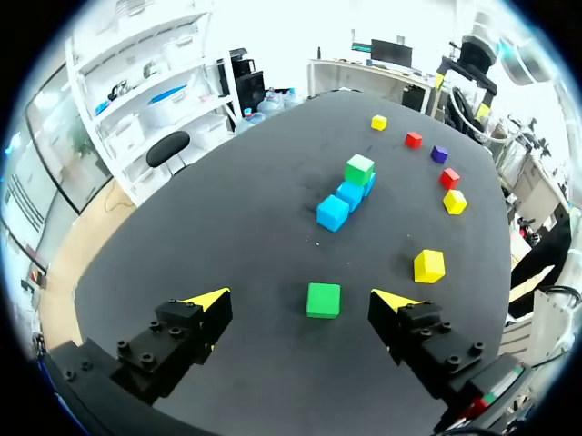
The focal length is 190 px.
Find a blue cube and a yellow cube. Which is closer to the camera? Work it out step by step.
Blue cube: at (332, 209), depth ≈ 23.3 cm
Yellow cube: at (429, 262), depth ≈ 18.0 cm
Compare the depths: 18.0 < 23.3
Closer to the camera: yellow cube
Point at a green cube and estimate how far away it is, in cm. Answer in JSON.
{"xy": [322, 294], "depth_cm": 17.2}
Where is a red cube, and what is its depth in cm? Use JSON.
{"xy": [449, 177], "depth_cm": 27.4}
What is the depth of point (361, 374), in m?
0.140
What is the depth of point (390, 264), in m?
0.214
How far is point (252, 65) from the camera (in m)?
1.388
